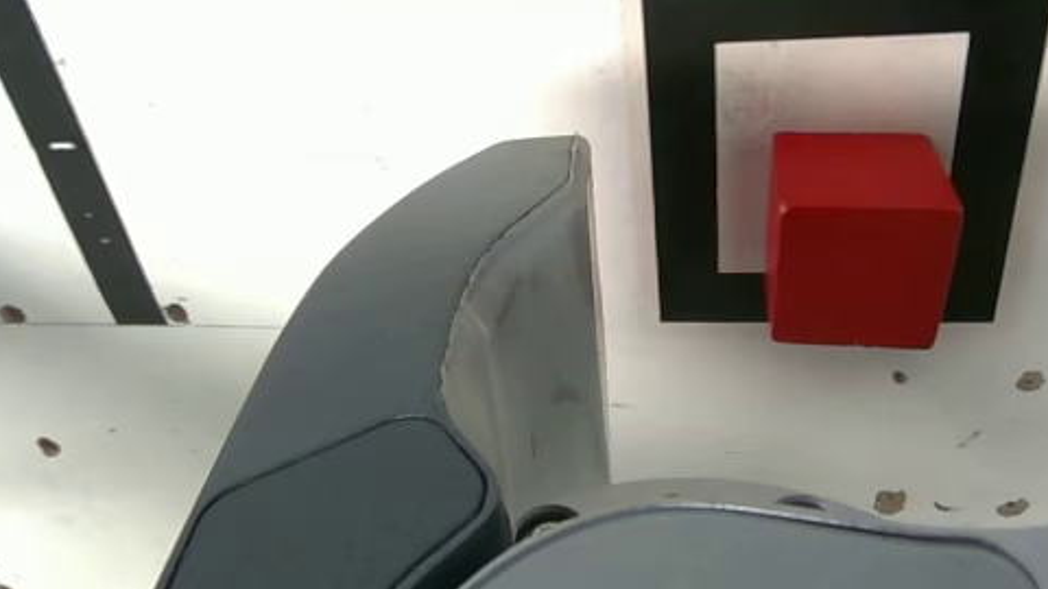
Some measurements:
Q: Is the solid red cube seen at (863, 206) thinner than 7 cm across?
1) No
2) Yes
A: 2
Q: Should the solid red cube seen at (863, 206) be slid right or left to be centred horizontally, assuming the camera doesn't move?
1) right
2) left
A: 2
